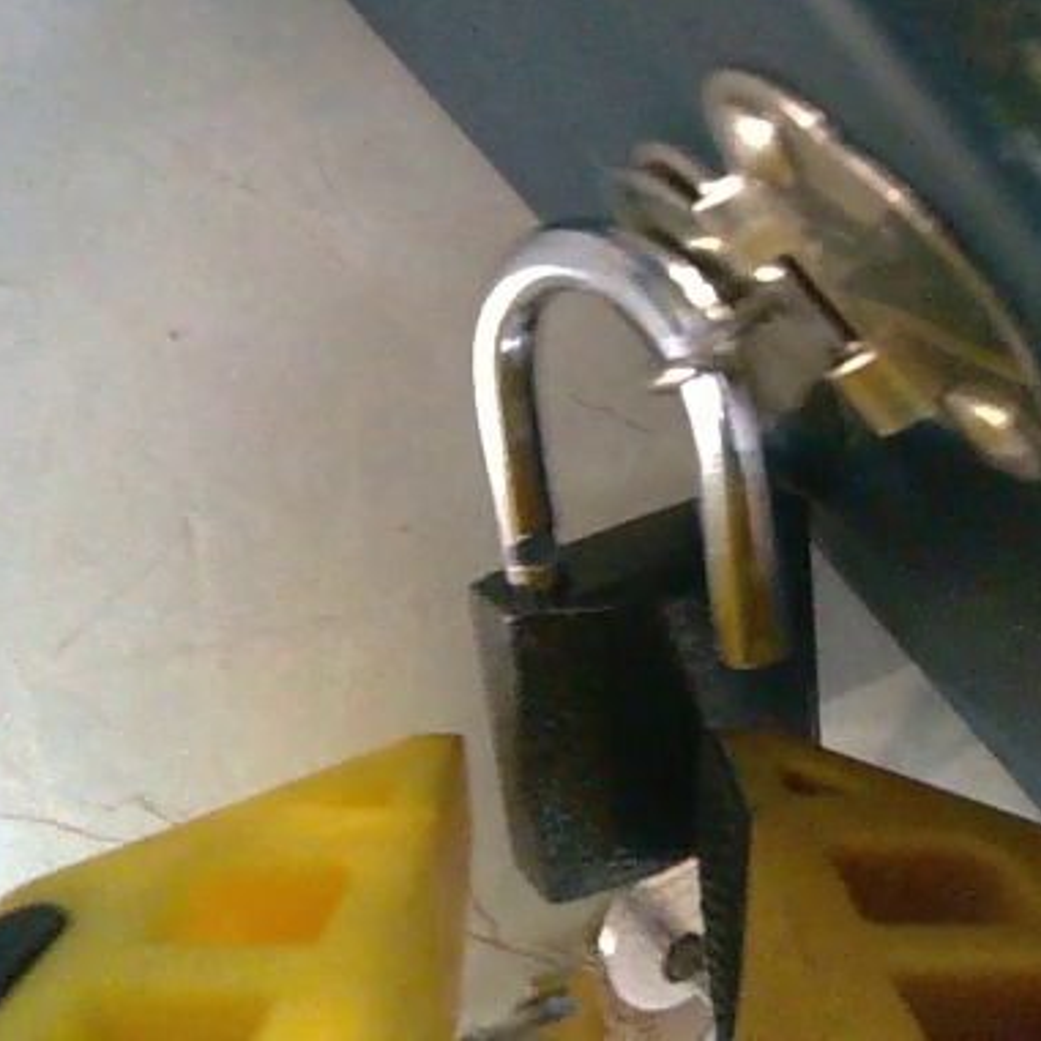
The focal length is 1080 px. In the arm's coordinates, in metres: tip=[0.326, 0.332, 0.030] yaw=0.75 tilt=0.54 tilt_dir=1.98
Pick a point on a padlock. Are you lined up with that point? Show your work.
Padlock: pixel (597, 728)
Spot straight below the gripper: (586, 793)
Gap right in the picture ≈ -0.001 m
Gap up in the picture ≈ 0.008 m
Picture right, in the arm's axes = (cos(yaw), sin(yaw)) = (cos(0.75), sin(0.75)) = (0.732, 0.682)
Picture up, in the arm's axes = (-sin(yaw), cos(yaw)) = (-0.682, 0.732)
Move = gap right · picture right + gap up · picture up = -0.001 · (0.732, 0.682) + 0.008 · (-0.682, 0.732) = (-0.006, 0.005) m
Target = tip + move = (0.326, 0.332) + (-0.006, 0.005) = (0.320, 0.337) m
Length of the move = √((-0.006)² + 0.005²) = 0.008 m
Lined up (within 0.02 m)? 0.008 < 0.02, so yes
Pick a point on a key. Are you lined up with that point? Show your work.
Key: pixel (651, 968)
Spot straight below the gripper: (586, 793)
Gap right in the picture ≈ 0.010 m
Gap up in the picture ≈ -0.023 m
Picture right, in the arm's axes = (cos(yaw), sin(yaw)) = (cos(0.75), sin(0.75)) = (0.732, 0.682)
Picture up, in the arm's axes = (-sin(yaw), cos(yaw)) = (-0.682, 0.732)
Move = gap right · picture right + gap up · picture up = 0.010 · (0.732, 0.682) + (-0.023) · (-0.682, 0.732) = (0.023, -0.010) m
Target = tip + move = (0.326, 0.332) + (0.023, -0.010) = (0.349, 0.322) m
Length of the move = √(0.023² + (-0.010)²) = 0.025 m
Lined up (within 0.02 m)? 0.025 ≥ 0.02, so no
